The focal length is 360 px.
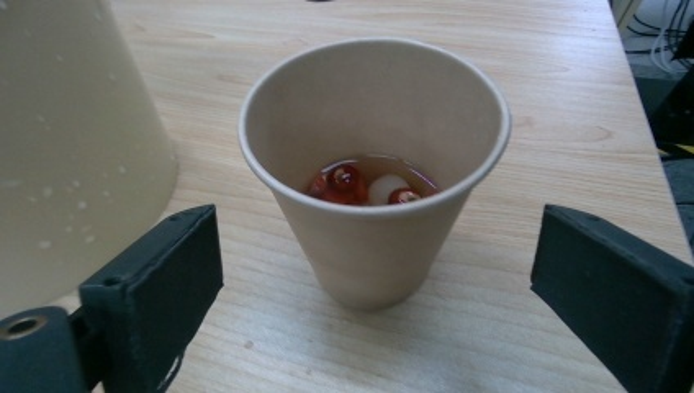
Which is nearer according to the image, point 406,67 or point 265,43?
point 406,67

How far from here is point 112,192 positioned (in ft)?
0.495

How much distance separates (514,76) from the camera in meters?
0.242

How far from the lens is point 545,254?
0.086 metres

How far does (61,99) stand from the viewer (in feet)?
0.402

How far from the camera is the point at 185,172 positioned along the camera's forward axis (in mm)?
201

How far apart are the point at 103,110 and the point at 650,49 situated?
70.06 inches

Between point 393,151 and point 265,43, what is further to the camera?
point 265,43

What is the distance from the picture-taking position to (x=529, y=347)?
5.30 inches

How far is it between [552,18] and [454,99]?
0.242m

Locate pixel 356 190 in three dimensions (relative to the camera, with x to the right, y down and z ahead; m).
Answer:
(0.004, -0.002, 0.146)

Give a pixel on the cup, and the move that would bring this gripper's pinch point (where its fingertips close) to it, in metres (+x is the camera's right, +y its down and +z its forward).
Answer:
(372, 167), offset (0.002, -0.019, 0.041)

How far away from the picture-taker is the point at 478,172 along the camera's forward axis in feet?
0.265

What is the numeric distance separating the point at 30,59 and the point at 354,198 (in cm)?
11.6

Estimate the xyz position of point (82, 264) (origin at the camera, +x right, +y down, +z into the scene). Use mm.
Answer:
(-115, 30, 154)

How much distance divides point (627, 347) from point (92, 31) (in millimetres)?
184

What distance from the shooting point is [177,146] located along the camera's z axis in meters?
0.216

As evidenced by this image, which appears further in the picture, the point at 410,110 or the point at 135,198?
the point at 135,198
